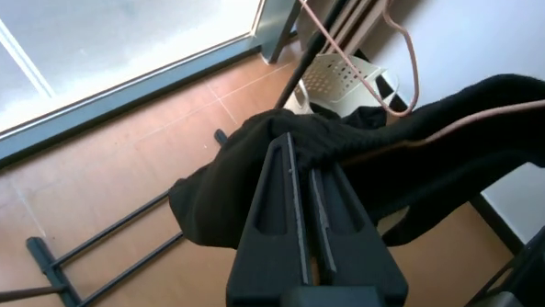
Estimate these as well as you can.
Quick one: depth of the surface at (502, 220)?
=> 1499 mm
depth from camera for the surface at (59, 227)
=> 1043 mm
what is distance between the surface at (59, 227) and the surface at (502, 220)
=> 1983 mm
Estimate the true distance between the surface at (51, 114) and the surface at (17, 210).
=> 359 mm
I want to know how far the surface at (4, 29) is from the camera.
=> 811 mm
